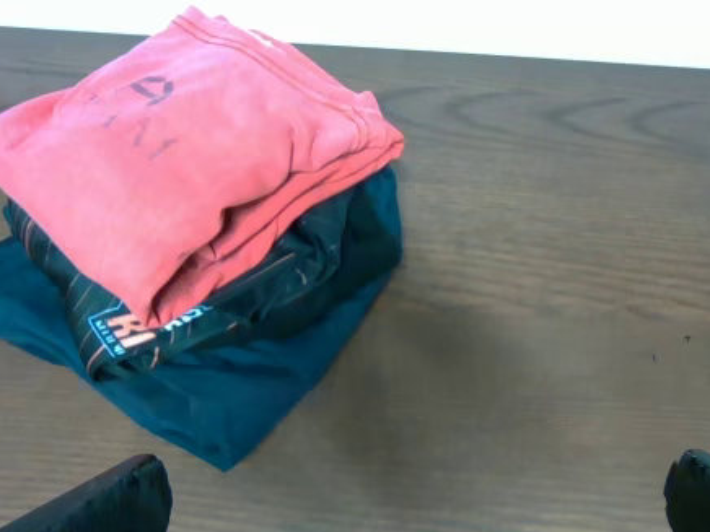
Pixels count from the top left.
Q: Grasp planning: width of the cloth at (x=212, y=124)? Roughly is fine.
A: 21 cm
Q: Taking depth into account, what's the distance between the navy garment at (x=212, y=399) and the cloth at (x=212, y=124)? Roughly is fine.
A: 17 cm
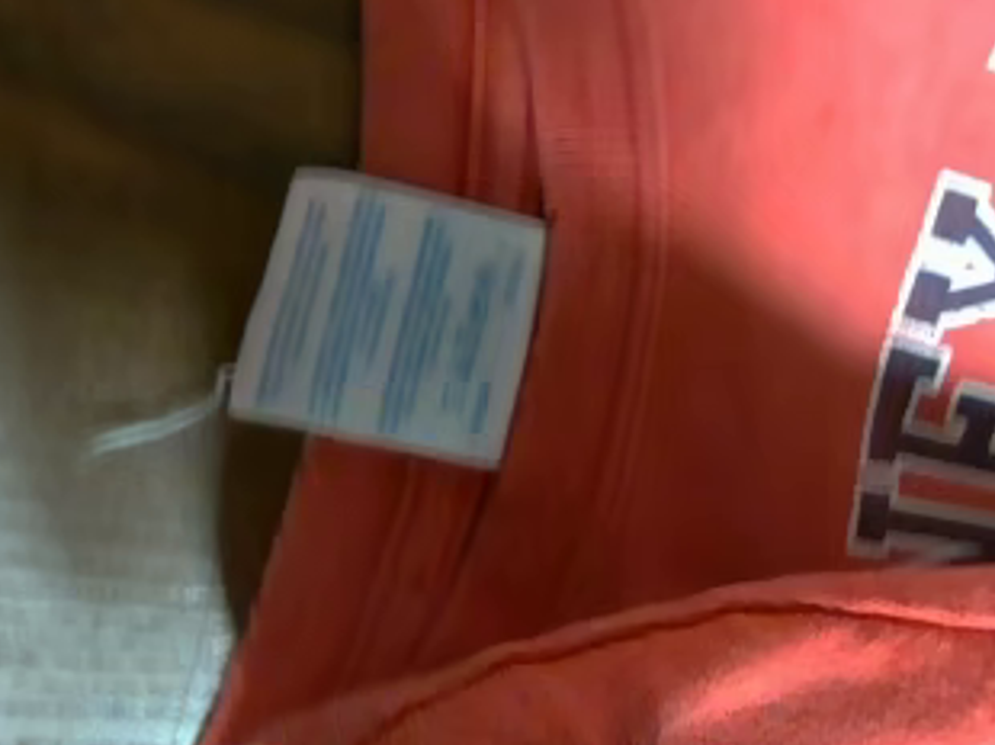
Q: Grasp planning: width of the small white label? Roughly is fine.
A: 3 cm
